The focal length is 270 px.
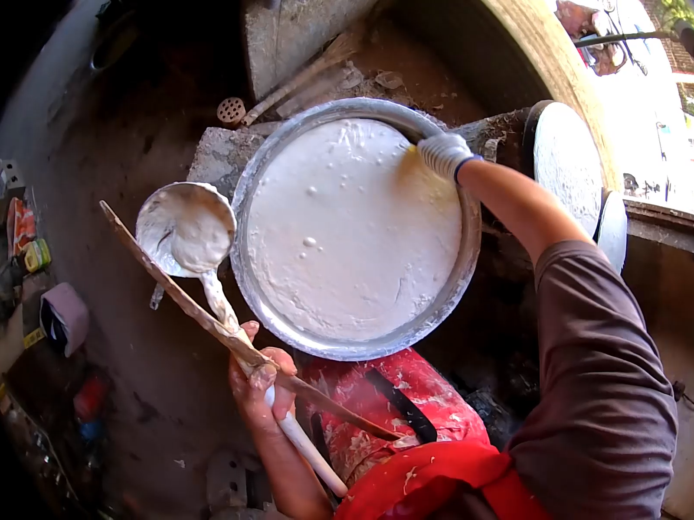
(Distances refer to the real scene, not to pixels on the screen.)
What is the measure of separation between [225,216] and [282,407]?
0.189 meters

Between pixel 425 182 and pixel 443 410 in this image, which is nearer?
pixel 443 410

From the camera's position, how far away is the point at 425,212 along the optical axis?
0.544 m

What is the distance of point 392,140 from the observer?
0.490 meters

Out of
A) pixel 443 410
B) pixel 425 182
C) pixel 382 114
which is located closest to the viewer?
pixel 443 410

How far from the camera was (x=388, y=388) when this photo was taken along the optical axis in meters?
0.477

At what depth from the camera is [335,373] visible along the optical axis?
2.043ft

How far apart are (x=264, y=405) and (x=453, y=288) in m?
0.492

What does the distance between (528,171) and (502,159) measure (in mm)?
84

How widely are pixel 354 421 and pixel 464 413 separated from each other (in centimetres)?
28.4

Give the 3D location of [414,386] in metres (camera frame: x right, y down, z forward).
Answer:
(0.138, 0.268, 0.503)

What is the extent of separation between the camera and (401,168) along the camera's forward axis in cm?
50.1

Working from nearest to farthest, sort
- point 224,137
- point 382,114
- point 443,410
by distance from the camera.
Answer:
point 443,410, point 382,114, point 224,137

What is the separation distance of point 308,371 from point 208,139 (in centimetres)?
68.7

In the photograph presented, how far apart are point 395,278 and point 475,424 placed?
1.142 ft

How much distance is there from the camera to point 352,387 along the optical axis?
0.565 m

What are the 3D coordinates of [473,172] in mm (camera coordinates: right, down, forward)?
(175, -126, 329)

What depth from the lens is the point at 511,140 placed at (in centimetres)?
44.6

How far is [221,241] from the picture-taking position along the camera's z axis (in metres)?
0.223

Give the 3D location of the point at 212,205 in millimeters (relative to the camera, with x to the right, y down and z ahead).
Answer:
(-117, -47, 204)

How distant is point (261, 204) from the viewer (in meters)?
0.457
